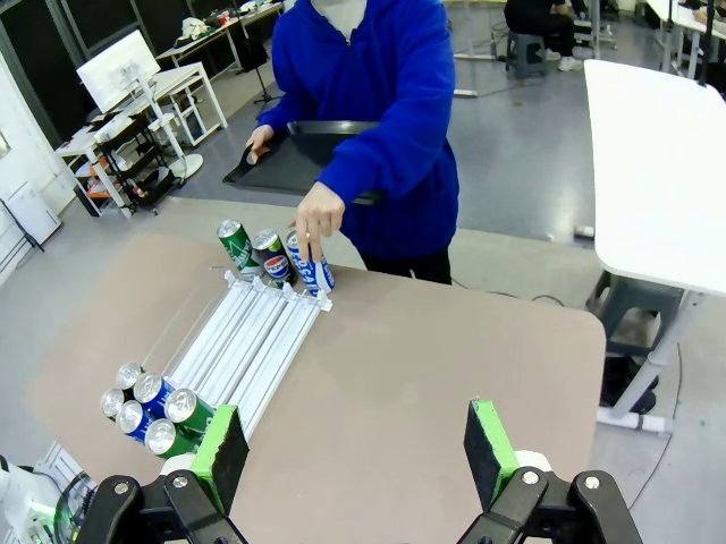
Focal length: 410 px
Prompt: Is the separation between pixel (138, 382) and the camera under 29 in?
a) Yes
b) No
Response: a)

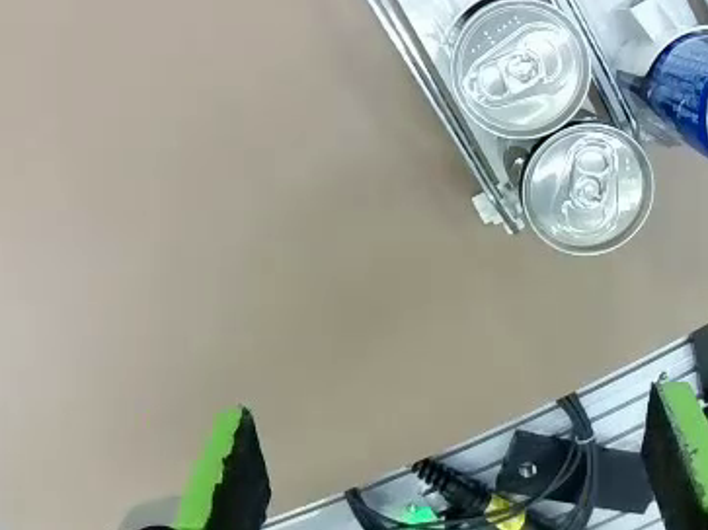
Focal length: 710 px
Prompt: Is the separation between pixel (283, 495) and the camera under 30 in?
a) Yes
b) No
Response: a)

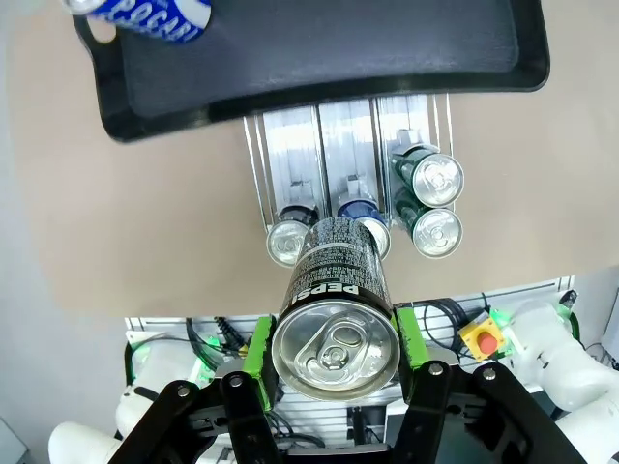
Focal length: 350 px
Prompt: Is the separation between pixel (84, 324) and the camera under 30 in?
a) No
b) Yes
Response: a)

